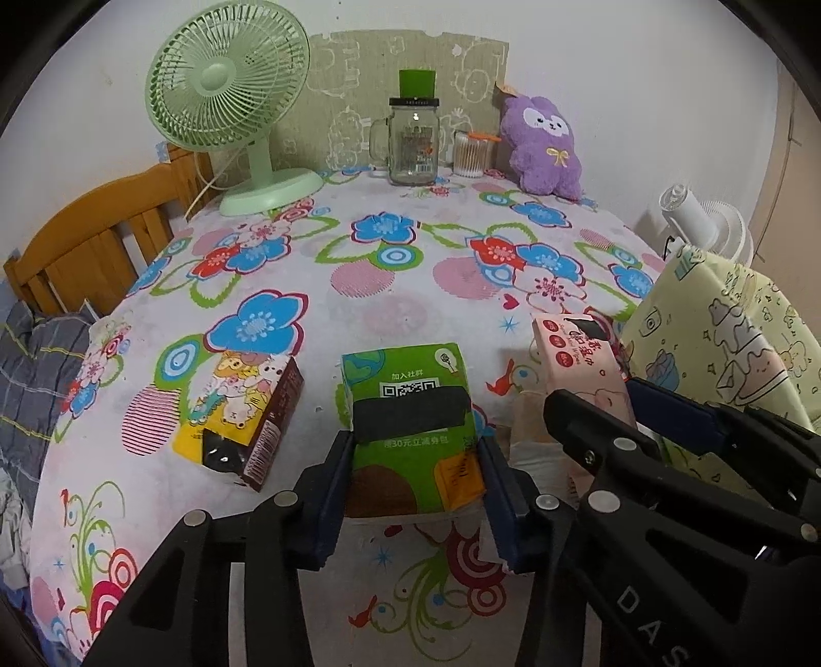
<question>Which object lies further away from the lens, the green fan or the cotton-swab pot?
a. the cotton-swab pot
b. the green fan</question>
<answer>a.</answer>
<question>Which object lies further away from the lens, the flowered cloth or the green tissue pack?
a. the flowered cloth
b. the green tissue pack</question>
<answer>a.</answer>
<question>Quick one: depth of the purple plush?
a. 3.2 inches
b. 15.3 inches
c. 7.0 inches</question>
<answer>b.</answer>
